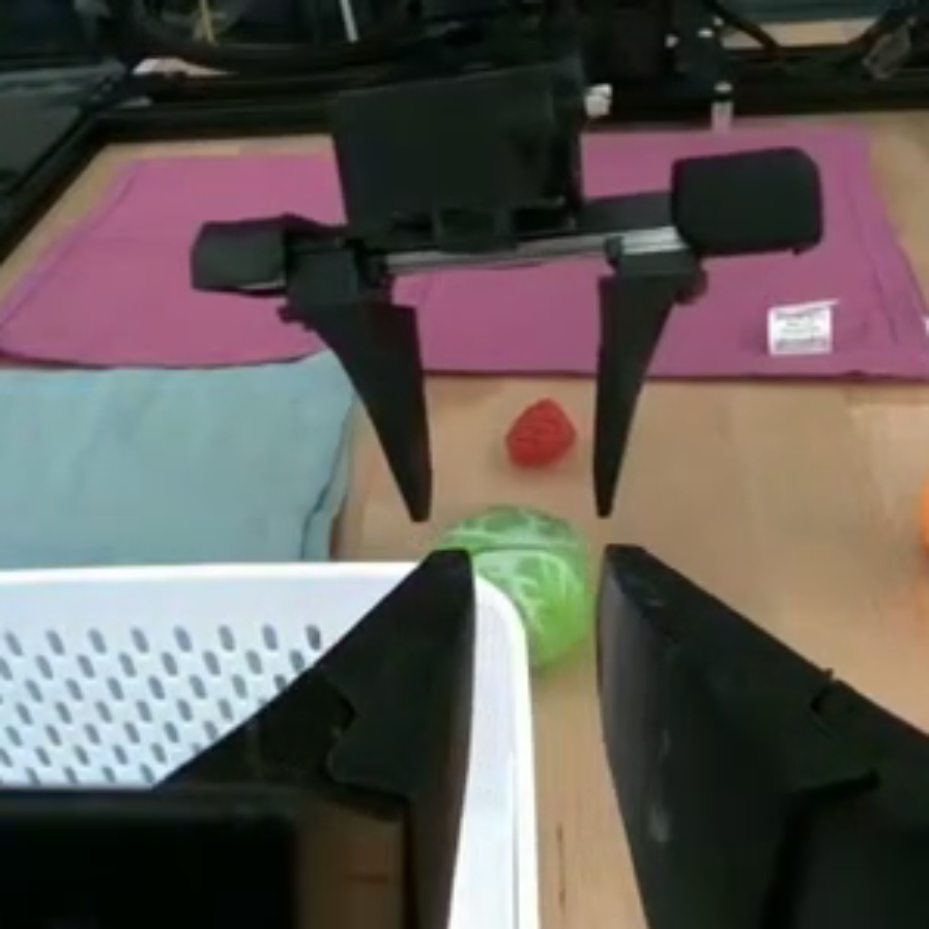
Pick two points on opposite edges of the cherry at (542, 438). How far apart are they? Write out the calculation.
True span ≈ 2.9 cm
Edge pixels: (514, 467), (566, 414)
Span in the image = √((566 - 514)² + (467 - 414)²) = 74 px
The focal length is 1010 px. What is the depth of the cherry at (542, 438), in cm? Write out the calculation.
Depth = focal length × true span / span in the image = 1010 × 2.9 / 74 = 39.6 cm
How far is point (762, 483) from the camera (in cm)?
37.4
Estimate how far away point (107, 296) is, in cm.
51.9
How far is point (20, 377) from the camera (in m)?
0.46
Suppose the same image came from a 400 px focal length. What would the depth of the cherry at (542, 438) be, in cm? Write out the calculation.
Depth = focal length × true span / span in the image = 400 × 2.9 / 74 = 15.7 cm
